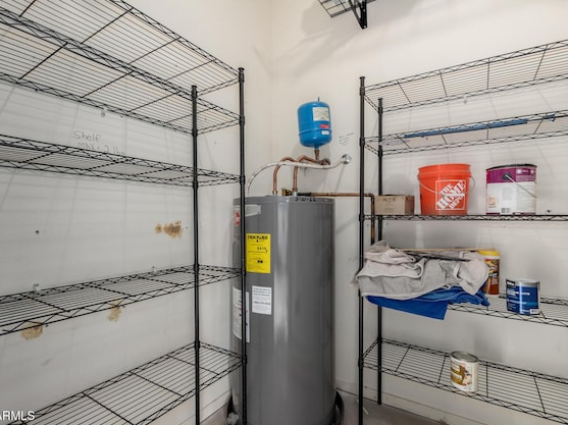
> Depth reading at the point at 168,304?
1.85 metres
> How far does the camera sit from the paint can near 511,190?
1.58 metres
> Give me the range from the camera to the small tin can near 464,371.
1.69 metres
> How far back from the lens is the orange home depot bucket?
1.70 metres
